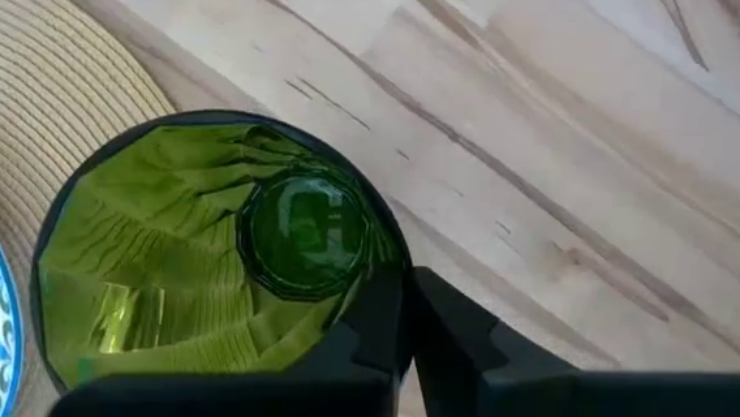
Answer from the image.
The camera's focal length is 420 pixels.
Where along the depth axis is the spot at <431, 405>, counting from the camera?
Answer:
Approx. 3.2in
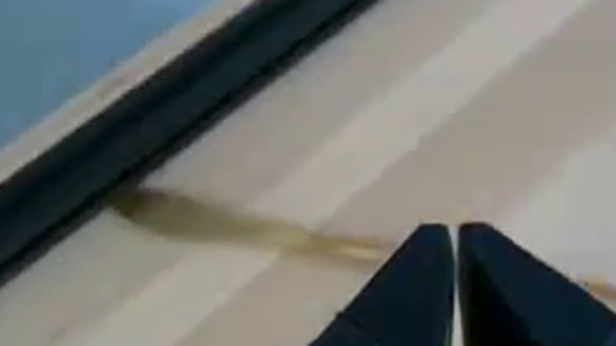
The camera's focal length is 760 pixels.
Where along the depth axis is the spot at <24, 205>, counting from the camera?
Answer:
Approx. 10.3in
